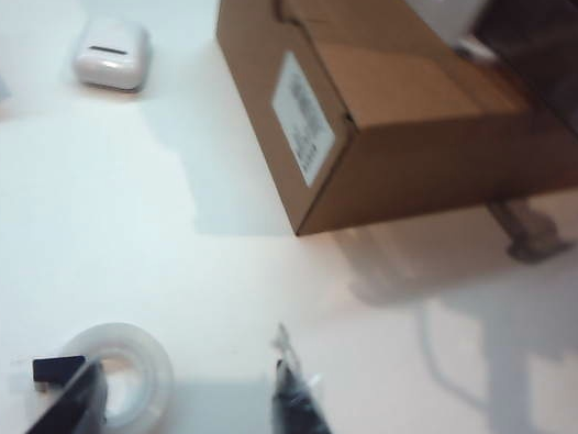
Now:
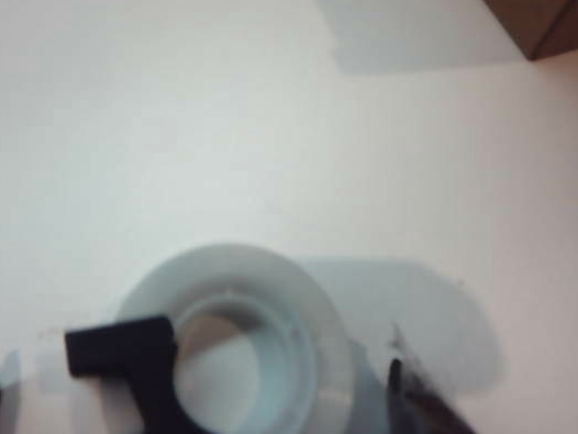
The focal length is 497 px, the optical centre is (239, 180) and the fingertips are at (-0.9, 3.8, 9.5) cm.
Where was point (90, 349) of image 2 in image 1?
[45, 368]
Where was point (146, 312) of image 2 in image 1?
[73, 354]
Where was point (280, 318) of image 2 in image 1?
[139, 362]
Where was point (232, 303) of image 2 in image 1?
[117, 353]
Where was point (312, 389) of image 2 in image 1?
[147, 396]
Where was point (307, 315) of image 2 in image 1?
[153, 362]
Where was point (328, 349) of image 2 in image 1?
[159, 379]
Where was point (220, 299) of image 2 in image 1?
[111, 351]
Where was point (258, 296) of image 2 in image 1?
[130, 350]
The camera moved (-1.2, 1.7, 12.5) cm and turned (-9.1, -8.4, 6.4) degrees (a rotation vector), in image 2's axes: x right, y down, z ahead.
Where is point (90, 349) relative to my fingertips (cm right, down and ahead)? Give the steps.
In image 1: (45, 368)
Lens distortion: small
Corrected for the turn = (45, 368) rotated by (9.1, 8.4, -6.4) degrees = (148, 291)
Disparity in x = 148 - 90 = 58 px
Pixels from centre = 148 - 239 = -91 px
Depth = (focal length * move right - pixels from centre * move ahead) / disparity = (497 * (-1.2) - (-91) * 12.5) / 58 = (-596.4 - (-1137.5)) / 58 = 541.1 / 58 = 9.3 cm
Right of the camera = (x - centre x) * depth / focal length = (90 - 239) * 9.3 / 497 = -2.8 cm
Down from the camera = (y - centre y) * depth / focal length = (349 - 180) * 9.3 / 497 = 3.2 cm
From the fingertips = (right, down, depth) - fingertips = (-2.8, 3.2, 9.3) - (-0.9, 3.8, 9.5) = (-1.9, -0.6, -0.2) cm
Between the fingers? yes
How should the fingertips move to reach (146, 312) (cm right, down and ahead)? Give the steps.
In image 1: (73, 354)
Lens distortion: small
Corrected for the turn = (73, 354) rotated by (9.1, 8.4, -6.4) degrees = (170, 277)
Disparity in y = 277 - 312 = -35 px
Pixels from centre = 277 - 180 = 97 px
Depth = (focal length * move down - pixels from centre * move ahead) / disparity = (497 * 1.7 - 97 * 12.5) / (-35) = (844.9 - 1212.5) / (-35) = -367.6 / (-35) = 10.5 cm
Right of the camera = (x - centre x) * depth / focal length = (146 - 239) * 10.5 / 497 = -2.0 cm
Down from the camera = (y - centre y) * depth / focal length = (312 - 180) * 10.5 / 497 = 2.8 cm
From the fingertips = (right, down, depth) - fingertips = (-2.0, 2.8, 10.5) - (-0.9, 3.8, 9.5) = (-1.1, -1.0, 1.0) cm
Between the fingers? maybe
